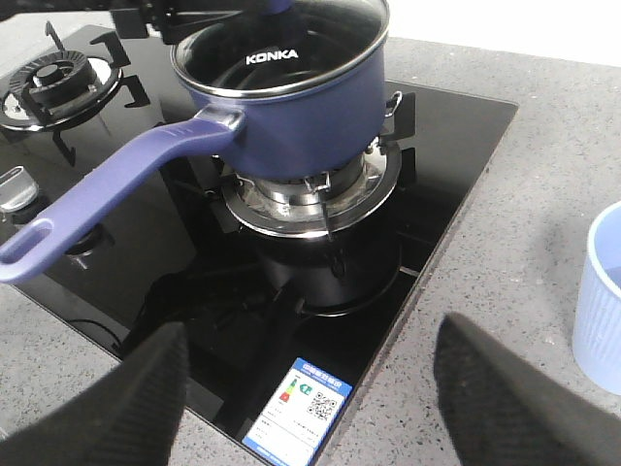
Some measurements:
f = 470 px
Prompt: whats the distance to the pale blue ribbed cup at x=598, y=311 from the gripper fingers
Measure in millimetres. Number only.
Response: 200

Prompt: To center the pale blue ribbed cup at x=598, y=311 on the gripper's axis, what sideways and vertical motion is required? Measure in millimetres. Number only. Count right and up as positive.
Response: (150, -60)

